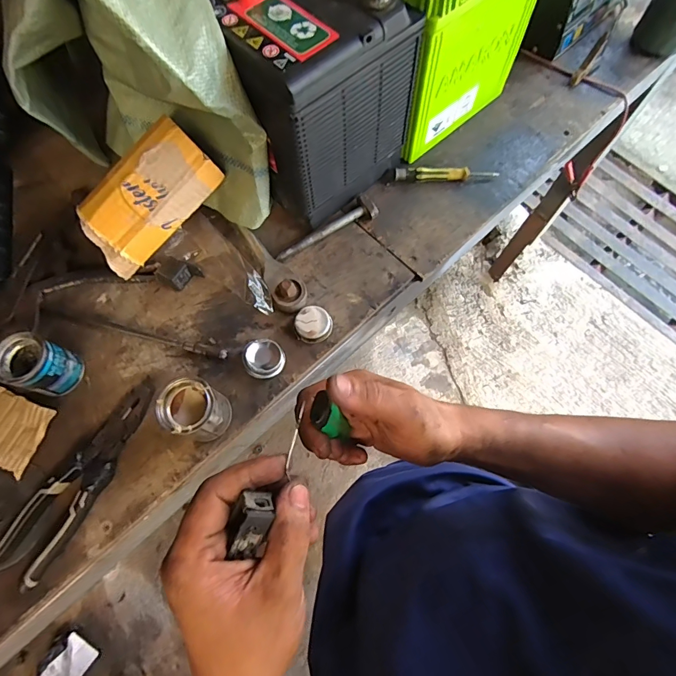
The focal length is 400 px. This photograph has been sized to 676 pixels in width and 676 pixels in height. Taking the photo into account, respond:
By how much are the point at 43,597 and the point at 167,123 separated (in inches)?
19.14

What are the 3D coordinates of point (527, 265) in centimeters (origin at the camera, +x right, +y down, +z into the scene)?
(66.5, -25.5, 140.2)

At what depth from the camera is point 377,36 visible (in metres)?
0.355

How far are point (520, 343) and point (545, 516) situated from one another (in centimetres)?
113.3

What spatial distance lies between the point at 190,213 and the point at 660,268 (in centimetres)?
162.0

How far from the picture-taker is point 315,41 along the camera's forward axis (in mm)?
346

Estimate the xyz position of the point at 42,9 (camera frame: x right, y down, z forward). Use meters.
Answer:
(-0.227, -0.252, 0.308)

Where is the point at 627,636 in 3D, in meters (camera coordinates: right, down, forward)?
(0.135, 0.139, 0.186)

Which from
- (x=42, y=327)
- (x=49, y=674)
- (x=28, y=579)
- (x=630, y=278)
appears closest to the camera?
(x=28, y=579)

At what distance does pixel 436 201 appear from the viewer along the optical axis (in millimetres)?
534

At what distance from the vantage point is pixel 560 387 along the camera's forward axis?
4.416ft

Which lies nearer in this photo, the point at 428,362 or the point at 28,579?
the point at 28,579

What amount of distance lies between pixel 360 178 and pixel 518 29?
27.0cm

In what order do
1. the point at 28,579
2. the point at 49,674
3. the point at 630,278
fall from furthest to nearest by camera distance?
the point at 630,278
the point at 49,674
the point at 28,579

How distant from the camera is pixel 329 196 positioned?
0.481m

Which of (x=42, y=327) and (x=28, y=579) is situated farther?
(x=42, y=327)

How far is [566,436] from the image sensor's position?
0.995 feet

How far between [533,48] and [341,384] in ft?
2.178

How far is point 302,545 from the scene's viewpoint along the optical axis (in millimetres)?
220

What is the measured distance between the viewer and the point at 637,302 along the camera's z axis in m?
1.334

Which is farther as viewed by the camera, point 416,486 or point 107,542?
point 416,486

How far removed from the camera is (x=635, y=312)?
4.351 feet

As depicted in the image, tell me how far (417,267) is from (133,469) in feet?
1.292
